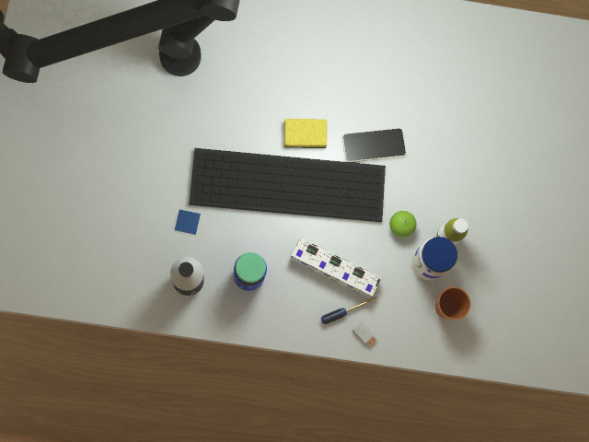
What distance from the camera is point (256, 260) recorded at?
2111 millimetres

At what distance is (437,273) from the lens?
2155mm

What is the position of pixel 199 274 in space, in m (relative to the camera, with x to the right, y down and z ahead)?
(-0.198, 0.112, 2.085)

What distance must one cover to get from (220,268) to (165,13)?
0.58 m

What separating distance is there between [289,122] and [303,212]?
209 millimetres

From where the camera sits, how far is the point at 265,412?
2.82m

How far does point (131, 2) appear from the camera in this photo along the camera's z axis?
233.0 centimetres

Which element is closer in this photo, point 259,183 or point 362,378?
point 259,183

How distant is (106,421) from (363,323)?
94.7cm

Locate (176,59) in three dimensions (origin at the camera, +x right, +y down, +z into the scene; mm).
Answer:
(-265, -362, 2250)

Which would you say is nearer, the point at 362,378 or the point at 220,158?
the point at 220,158

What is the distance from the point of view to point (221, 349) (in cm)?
284.7

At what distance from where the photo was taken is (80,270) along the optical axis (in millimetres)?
2195

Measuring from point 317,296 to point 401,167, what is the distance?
1.177 ft

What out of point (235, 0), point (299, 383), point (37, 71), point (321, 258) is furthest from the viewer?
point (299, 383)

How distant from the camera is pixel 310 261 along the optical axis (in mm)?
2197

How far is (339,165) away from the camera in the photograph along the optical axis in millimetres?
2269
